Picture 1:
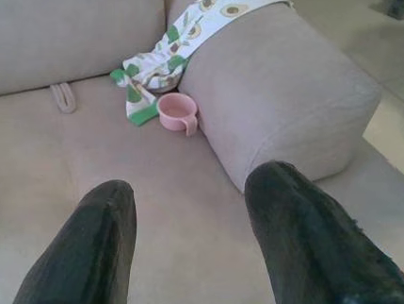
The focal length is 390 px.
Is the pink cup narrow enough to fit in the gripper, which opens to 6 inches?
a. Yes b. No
a
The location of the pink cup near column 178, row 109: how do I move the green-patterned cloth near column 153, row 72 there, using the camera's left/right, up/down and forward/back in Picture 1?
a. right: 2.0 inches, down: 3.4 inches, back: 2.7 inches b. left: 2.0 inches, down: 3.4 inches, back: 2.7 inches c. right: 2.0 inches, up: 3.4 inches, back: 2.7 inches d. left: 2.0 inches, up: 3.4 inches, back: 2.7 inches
a
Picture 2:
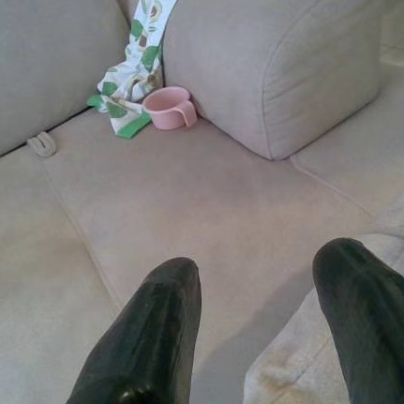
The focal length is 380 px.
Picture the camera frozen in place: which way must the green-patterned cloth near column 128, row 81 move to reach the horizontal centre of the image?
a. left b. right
b
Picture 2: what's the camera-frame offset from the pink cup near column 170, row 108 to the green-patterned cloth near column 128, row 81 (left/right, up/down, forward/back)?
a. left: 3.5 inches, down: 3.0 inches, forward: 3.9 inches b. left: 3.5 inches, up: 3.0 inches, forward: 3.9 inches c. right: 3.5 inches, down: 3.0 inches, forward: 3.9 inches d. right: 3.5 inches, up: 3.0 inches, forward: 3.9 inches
b
